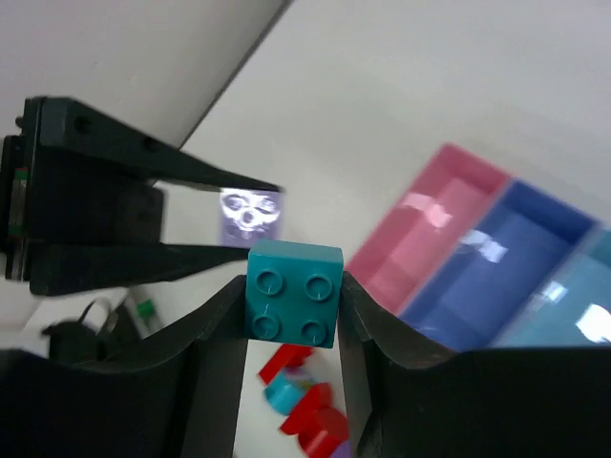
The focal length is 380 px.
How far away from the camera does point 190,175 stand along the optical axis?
20.1cm

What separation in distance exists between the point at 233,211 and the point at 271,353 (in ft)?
1.028

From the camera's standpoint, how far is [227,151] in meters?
0.630

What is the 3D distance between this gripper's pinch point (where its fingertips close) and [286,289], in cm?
2.5

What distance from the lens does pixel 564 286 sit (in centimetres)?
33.7

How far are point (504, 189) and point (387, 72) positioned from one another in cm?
26.8

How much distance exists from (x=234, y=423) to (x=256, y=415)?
393mm

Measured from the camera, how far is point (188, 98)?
2.460 ft

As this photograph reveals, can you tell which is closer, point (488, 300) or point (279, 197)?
point (279, 197)

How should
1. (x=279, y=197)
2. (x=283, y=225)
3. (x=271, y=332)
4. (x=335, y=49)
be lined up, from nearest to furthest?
(x=271, y=332) → (x=279, y=197) → (x=283, y=225) → (x=335, y=49)

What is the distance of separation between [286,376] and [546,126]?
377 mm

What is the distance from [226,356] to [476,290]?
334 mm

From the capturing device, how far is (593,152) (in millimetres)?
360

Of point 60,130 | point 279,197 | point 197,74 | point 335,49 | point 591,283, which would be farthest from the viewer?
point 197,74

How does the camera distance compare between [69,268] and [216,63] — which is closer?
[69,268]

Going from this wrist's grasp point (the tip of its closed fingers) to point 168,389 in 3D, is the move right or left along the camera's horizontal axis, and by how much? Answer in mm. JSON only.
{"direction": "left", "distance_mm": 17}

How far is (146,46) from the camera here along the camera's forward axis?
646 millimetres

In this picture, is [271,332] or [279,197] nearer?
[271,332]

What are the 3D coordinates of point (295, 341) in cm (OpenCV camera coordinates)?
(-0.4, 3.7, 12.8)

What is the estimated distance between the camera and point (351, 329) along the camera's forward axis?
9.1cm

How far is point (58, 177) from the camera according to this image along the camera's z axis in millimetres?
165

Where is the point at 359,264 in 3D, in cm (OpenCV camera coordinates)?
(5.4, 3.4, 39.2)

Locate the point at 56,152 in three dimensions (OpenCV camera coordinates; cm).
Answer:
(-10.9, -3.5, 16.2)

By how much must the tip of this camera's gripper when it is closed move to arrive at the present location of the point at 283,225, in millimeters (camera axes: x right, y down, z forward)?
(-29, -28, 376)

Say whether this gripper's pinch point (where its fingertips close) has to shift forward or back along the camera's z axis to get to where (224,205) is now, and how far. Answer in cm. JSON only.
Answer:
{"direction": "forward", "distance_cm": 5.9}

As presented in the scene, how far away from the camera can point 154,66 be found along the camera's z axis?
2.206ft

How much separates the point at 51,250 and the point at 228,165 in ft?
1.570
